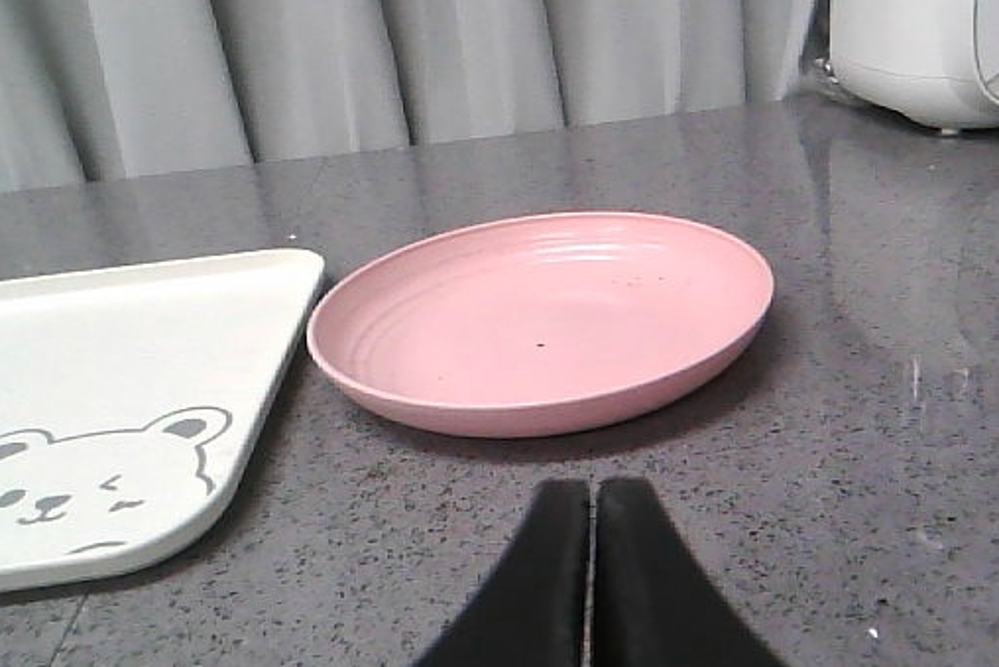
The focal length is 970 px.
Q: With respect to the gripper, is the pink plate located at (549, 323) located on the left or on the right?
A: left
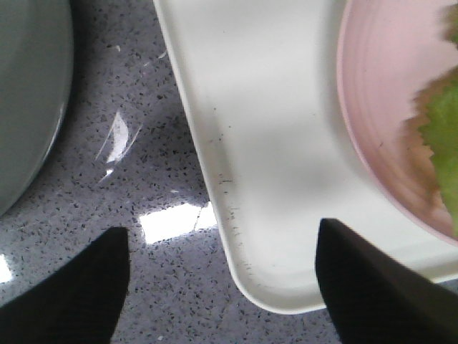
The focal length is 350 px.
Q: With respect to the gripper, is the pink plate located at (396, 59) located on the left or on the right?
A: right
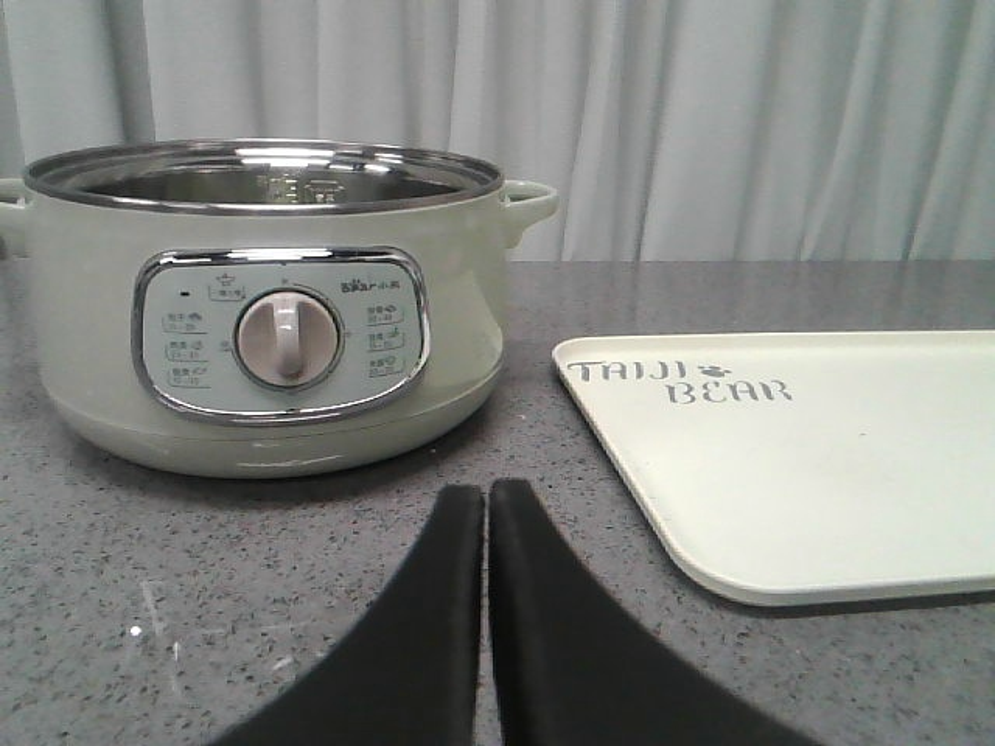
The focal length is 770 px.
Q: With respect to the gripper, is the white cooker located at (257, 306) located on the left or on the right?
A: left
